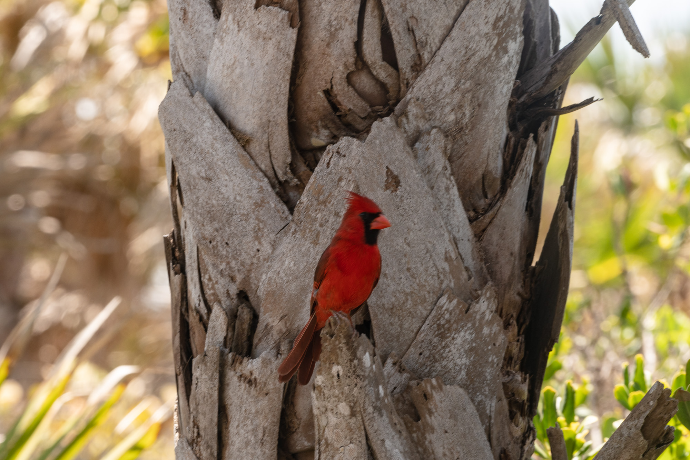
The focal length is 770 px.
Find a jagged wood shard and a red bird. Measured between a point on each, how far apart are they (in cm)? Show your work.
Jagged wood shard: pixel (552, 278), depth ≈ 77.5 cm
Red bird: pixel (338, 281), depth ≈ 70.5 cm
Offset across the image ≈ 21.5 cm
Depth offset = 77.5 - 70.5 = 7.0 cm
Total distance = √(offset across the image² + depth offset²) = √(21.5² + 7.0²) = 22.6 cm
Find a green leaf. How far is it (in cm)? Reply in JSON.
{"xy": [569, 402], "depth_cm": 95.1}
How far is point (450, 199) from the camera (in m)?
0.725
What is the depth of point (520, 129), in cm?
78.8
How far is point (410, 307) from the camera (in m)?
0.704
